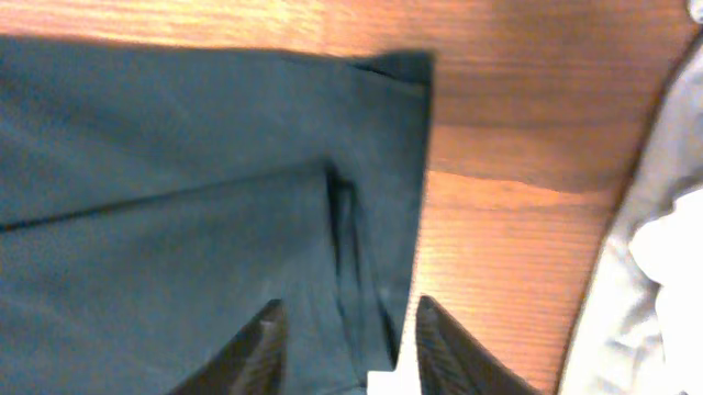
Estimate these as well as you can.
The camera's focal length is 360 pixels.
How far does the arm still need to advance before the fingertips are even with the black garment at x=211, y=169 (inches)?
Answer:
5.1 in
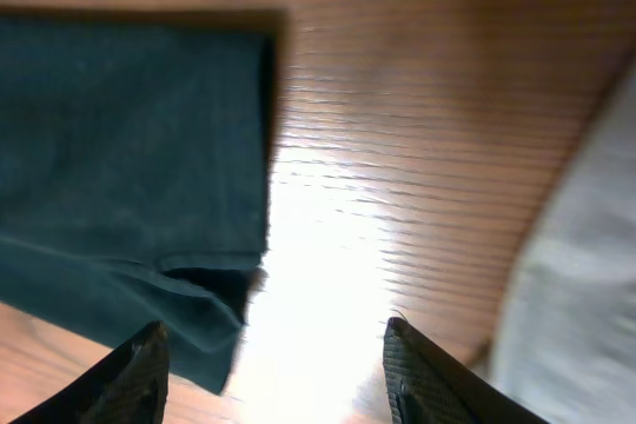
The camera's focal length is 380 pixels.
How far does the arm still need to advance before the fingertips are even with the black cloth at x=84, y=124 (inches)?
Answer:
4.5 in
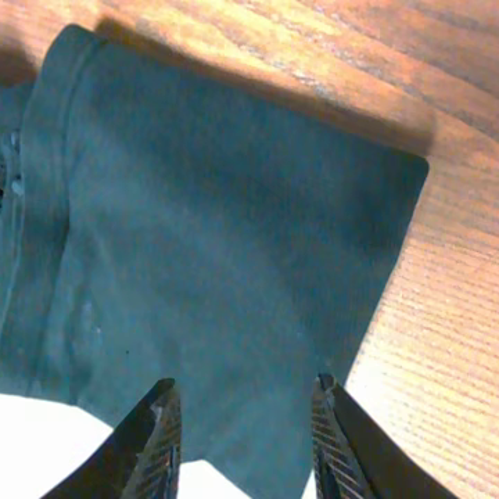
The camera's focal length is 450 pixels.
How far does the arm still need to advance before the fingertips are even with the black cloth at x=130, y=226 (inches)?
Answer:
4.9 in
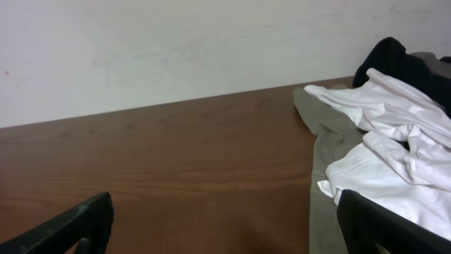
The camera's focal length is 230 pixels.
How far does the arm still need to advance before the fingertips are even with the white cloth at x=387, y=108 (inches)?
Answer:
10.4 in
